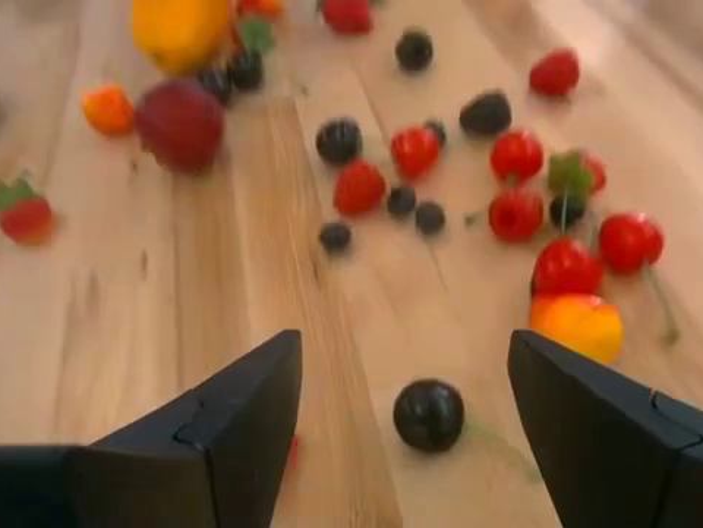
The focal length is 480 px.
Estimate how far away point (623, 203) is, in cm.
22.4
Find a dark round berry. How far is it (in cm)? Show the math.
Pixel: (340, 132)
Edges: (339, 119), (339, 165)
Size in pixels = 165 − 119 = 46 px
Physical size ≈ 2.3 cm
Distance = focal length × physical size ÷ size in pixels = 480 × 2.3 ÷ 46 = 24.0 cm
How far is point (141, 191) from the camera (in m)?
0.267
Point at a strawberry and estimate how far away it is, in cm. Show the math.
Pixel: (554, 72)
Edges: (541, 59), (571, 89)
Size in pixels = √((571 − 541)² + (89 − 59)²) = 42 px
Physical size ≈ 2.4 cm
Distance = focal length × physical size ÷ size in pixels = 480 × 2.4 ÷ 42 = 27.4 cm
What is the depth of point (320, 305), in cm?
21.1
